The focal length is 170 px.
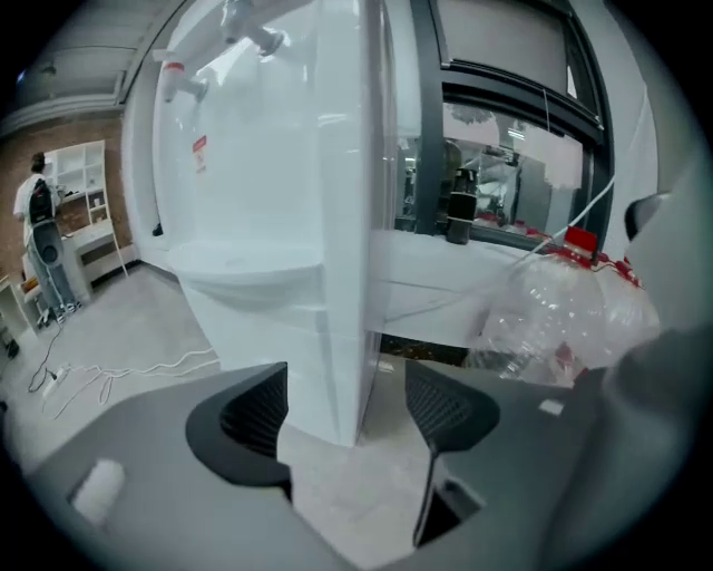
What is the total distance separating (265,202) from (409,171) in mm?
724

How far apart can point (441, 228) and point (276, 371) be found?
0.672 m

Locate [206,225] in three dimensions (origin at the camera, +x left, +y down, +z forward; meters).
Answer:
(0.169, -0.066, 0.153)

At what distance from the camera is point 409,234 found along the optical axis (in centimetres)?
58.5

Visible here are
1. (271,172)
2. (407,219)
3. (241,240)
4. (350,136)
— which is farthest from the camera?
(407,219)

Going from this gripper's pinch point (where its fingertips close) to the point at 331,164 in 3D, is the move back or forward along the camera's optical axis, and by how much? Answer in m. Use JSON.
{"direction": "back", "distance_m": 0.029}

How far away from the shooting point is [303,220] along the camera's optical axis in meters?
0.110

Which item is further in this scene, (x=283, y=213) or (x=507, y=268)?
(x=507, y=268)

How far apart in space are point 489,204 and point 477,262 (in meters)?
0.505

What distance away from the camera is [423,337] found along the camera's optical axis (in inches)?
19.17

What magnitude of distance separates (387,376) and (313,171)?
54.0 centimetres

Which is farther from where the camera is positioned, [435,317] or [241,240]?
[435,317]

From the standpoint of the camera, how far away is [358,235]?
0.093 m

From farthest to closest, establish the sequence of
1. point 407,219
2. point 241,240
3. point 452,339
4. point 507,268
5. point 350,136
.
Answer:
point 407,219, point 452,339, point 507,268, point 241,240, point 350,136

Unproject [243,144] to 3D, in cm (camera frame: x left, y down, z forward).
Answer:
(9.1, -11.5, 10.1)

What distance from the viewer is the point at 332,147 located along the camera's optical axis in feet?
0.251

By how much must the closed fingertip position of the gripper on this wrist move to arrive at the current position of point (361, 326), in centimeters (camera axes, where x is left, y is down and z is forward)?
(0.1, -2.0, 1.2)

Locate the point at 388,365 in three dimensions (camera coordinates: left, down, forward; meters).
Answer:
(-0.116, 0.268, 0.498)

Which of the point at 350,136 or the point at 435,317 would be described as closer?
the point at 350,136

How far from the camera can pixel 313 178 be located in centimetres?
9.6

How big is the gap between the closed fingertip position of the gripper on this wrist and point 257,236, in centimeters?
13.0

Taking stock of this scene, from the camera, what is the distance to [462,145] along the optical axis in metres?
0.534

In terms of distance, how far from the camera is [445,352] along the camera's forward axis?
0.487 meters

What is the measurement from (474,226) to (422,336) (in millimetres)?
482

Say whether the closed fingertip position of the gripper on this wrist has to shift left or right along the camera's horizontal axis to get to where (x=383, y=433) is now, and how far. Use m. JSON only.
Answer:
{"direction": "right", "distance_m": 0.070}

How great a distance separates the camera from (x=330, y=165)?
0.267ft

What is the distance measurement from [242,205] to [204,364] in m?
0.668
